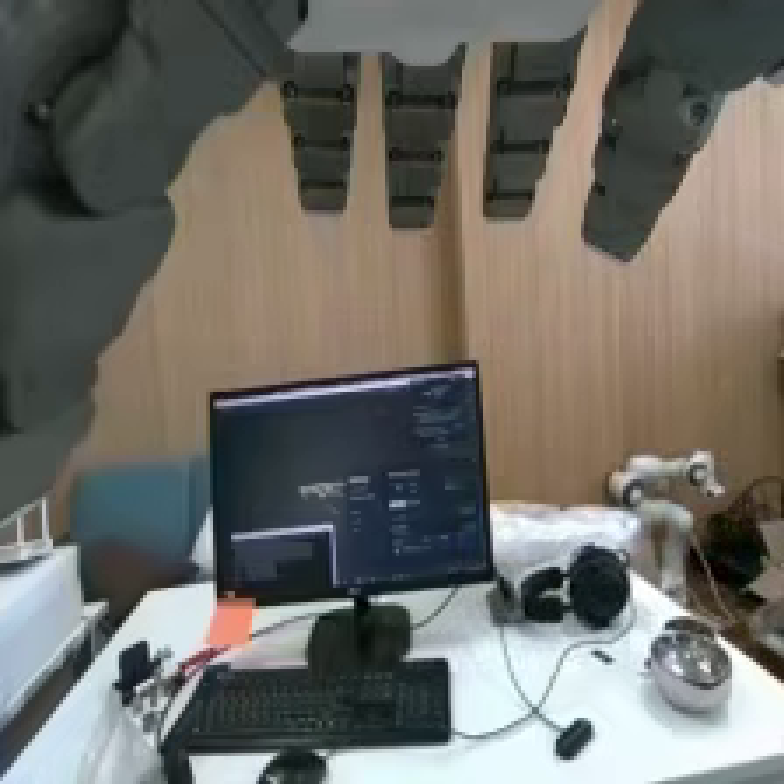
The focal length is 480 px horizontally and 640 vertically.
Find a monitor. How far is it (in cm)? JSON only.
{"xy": [351, 481], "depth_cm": 94.4}
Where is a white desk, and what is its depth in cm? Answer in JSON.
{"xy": [498, 754], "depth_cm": 67.3}
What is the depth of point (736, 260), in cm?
284.9
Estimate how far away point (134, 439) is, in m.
2.532
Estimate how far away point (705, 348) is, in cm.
284.4
